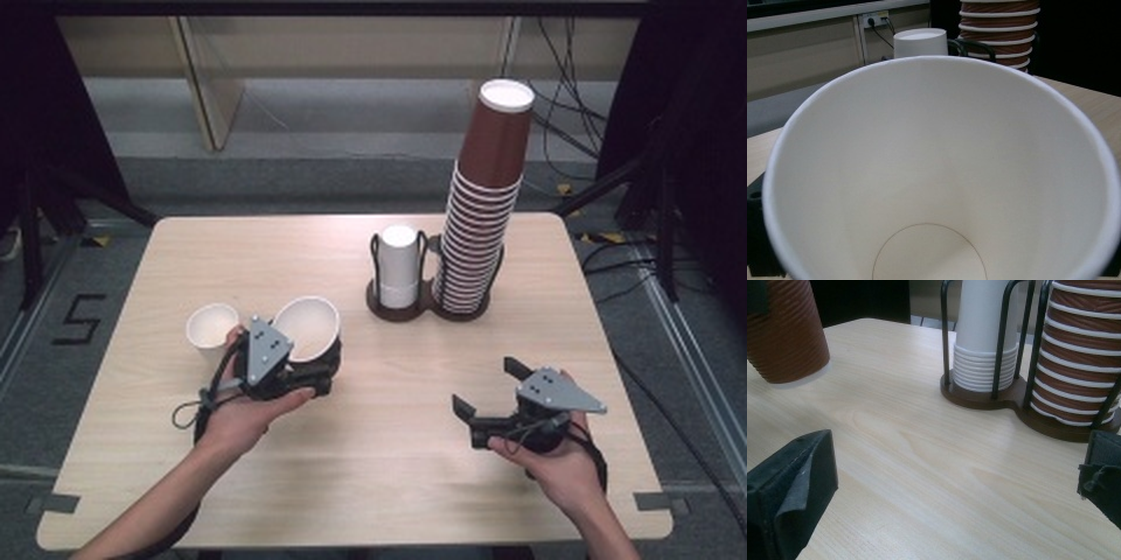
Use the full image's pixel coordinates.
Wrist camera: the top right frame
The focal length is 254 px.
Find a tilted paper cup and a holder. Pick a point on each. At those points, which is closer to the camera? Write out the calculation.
Tilted paper cup: at (946, 175), depth ≈ 12.2 cm
Holder: at (971, 47), depth ≈ 28.9 cm
Comparison: 12.2 < 28.9
Closer: tilted paper cup
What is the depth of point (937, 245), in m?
0.135
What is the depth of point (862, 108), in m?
0.098
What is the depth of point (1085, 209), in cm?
6.1
